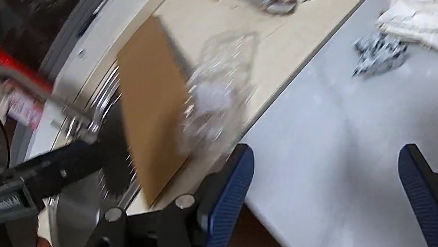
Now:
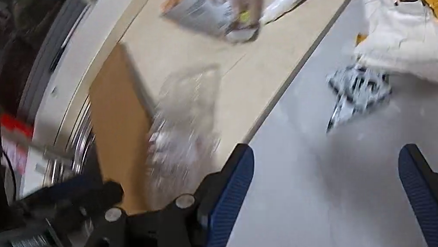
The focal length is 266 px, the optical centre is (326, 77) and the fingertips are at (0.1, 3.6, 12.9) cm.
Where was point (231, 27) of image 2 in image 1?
[272, 2]
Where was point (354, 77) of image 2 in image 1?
[376, 40]
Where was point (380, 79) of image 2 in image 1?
[397, 43]
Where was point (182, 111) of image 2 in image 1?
[220, 68]
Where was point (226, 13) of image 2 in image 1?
out of view
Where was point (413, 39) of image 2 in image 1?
[424, 12]
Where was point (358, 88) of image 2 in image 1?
[379, 49]
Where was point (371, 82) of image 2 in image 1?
[390, 45]
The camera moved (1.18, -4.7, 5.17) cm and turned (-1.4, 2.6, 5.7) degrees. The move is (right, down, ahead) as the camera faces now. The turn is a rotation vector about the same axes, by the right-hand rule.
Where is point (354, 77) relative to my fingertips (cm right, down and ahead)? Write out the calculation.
Match in image 1: (376, 40)
Lens distortion: small
Corrected for the turn = (376, 40) rotated by (1.4, -2.6, -5.7) degrees = (360, 29)
Parallax in y = 29 - 77 = -48 px
Pixels from centre = 29 - 77 = -48 px
Depth = (focal length * move down - pixels from centre * move ahead) / parallax = (266 * (-4.7) - (-48) * 5.17) / (-48) = (-1250.2 - (-248.16)) / (-48) = -1002.04 / (-48) = 20.9 cm
Right of the camera = (x - centre x) * depth / focal length = (354 - 326) * 20.9 / 266 = 2.2 cm
Down from the camera = (y - centre y) * depth / focal length = (77 - 77) * 20.9 / 266 = 0.0 cm
From the fingertips = (right, down, depth) - fingertips = (2.2, 0.0, 20.9) - (0.1, 3.6, 12.9) = (2.1, -3.6, 8.0) cm
Would the fingertips close on that exact spot? no
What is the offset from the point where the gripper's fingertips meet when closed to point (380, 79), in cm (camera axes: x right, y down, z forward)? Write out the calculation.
Match in image 1: (397, 43)
Lens distortion: small
Corrected for the turn = (397, 43) rotated by (1.4, -2.6, -5.7) degrees = (380, 31)
Parallax in y = 31 - 79 = -48 px
Pixels from centre = 31 - 77 = -46 px
Depth = (focal length * move down - pixels from centre * move ahead) / parallax = (266 * (-4.7) - (-46) * 5.17) / (-48) = (-1250.2 - (-237.82)) / (-48) = -1012.38 / (-48) = 21.1 cm
Right of the camera = (x - centre x) * depth / focal length = (380 - 326) * 21.1 / 266 = 4.3 cm
Down from the camera = (y - centre y) * depth / focal length = (79 - 77) * 21.1 / 266 = 0.2 cm
From the fingertips = (right, down, depth) - fingertips = (4.3, 0.2, 21.1) - (0.1, 3.6, 12.9) = (4.2, -3.4, 8.2) cm
Would the fingertips close on that exact spot? no
